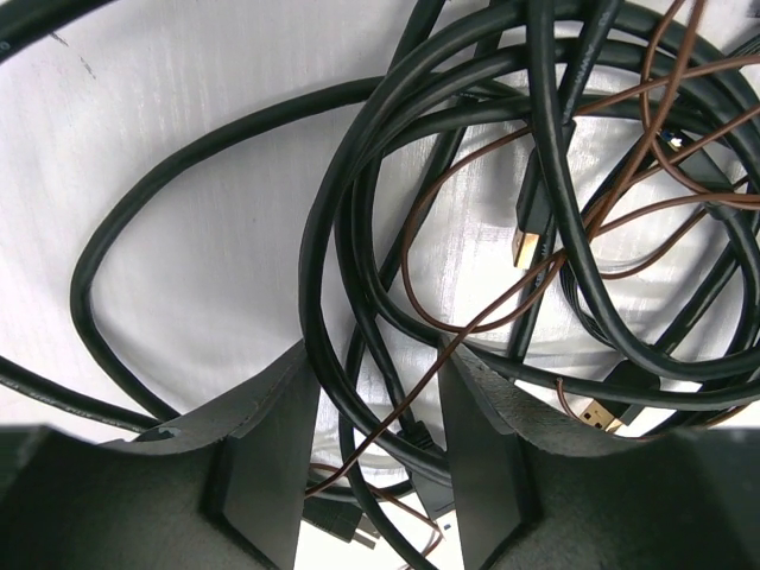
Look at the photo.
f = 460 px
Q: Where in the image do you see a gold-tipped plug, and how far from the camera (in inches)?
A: x=523, y=244, 5 in
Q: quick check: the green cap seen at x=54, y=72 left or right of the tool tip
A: I can't spot any green cap.
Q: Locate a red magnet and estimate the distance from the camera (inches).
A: This image doesn't seem to have a red magnet in it.
